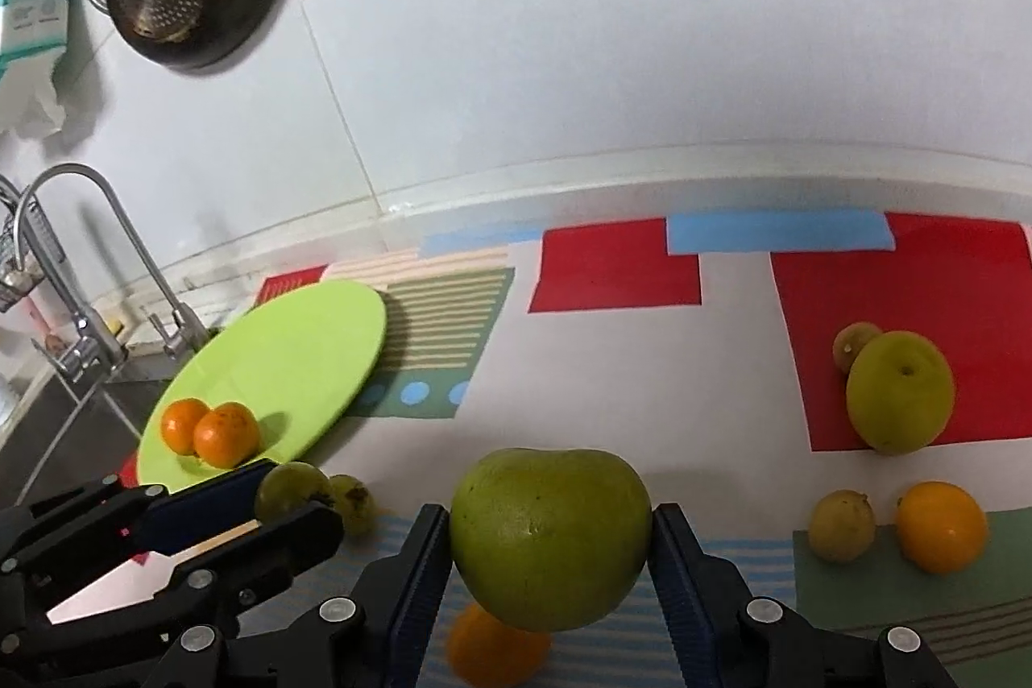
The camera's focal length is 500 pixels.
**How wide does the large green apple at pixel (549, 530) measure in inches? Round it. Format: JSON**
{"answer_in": 2}

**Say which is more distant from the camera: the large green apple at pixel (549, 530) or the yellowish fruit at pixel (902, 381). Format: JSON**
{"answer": "yellowish fruit"}

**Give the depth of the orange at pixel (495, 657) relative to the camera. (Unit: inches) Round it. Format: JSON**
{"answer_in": 5}

